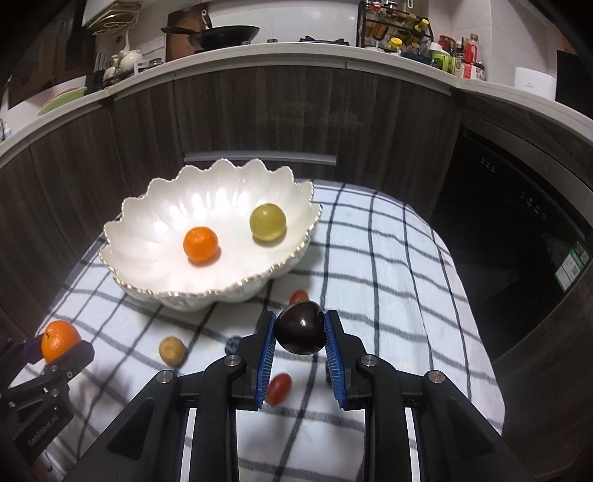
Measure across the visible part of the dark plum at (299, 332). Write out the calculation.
Real span ≈ 2.8 cm
Edges: (297, 301), (301, 355)
Apparent span = √((301 - 297)² + (355 - 301)²) = 54 px
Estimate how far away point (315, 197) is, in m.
0.39
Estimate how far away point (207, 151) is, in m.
0.73
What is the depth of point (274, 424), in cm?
14.6
